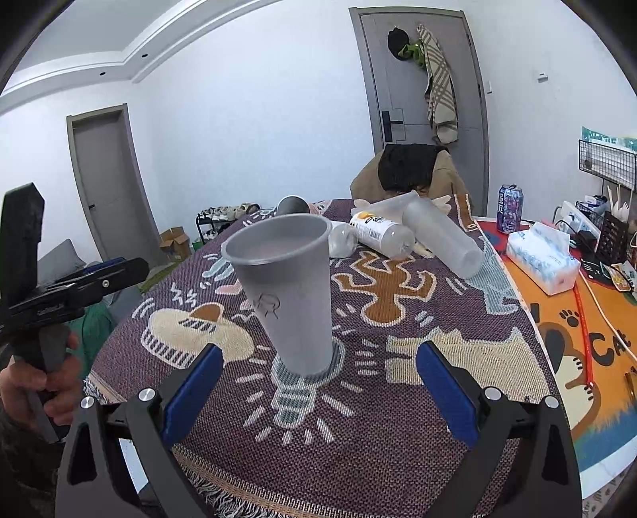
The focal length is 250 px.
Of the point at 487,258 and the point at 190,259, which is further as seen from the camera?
the point at 190,259

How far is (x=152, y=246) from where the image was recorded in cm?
242.6

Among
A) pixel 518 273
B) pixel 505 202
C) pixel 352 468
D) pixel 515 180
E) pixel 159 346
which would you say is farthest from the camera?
pixel 515 180

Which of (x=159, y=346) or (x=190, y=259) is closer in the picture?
(x=159, y=346)

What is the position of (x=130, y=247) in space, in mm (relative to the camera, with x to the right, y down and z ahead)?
(-2119, -284, 2151)

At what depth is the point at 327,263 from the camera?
0.18 metres

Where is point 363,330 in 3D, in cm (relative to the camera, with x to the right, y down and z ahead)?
(5.4, 6.9, 28.8)

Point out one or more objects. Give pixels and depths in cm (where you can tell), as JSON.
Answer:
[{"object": "patterned purple tablecloth", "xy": [398, 406], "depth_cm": 19.4}, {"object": "frosted tumbler", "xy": [442, 236], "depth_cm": 36.7}, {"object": "can", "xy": [509, 207], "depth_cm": 41.3}, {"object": "grey frosted plastic cup", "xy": [290, 295], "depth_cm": 17.2}, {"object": "tissue pack", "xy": [543, 262]}]

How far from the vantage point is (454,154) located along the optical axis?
1.44 meters

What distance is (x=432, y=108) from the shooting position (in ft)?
4.04

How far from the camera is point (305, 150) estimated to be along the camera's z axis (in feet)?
5.71

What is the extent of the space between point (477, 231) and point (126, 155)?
121.49 inches

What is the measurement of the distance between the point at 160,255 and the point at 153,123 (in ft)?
5.15

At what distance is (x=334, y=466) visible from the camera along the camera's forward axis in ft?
0.50

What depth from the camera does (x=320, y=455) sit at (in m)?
0.16

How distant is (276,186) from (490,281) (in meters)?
1.91

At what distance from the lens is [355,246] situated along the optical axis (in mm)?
454

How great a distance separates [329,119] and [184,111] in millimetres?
1447
